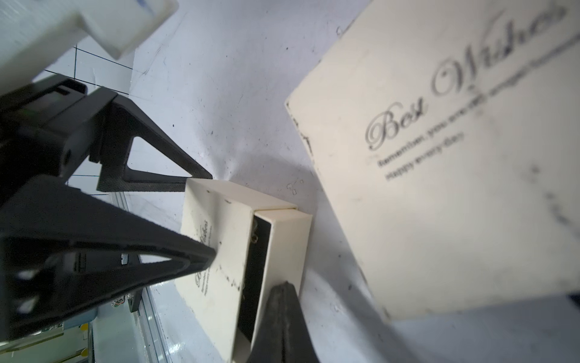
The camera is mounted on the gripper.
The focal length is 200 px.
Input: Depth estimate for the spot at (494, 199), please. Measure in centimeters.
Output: 4.3cm.
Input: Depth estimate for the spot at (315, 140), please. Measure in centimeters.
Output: 7.6cm.
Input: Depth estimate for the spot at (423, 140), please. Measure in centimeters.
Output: 5.2cm.
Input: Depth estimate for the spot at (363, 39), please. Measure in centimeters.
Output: 6.5cm.
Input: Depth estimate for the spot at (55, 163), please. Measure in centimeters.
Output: 9.0cm.
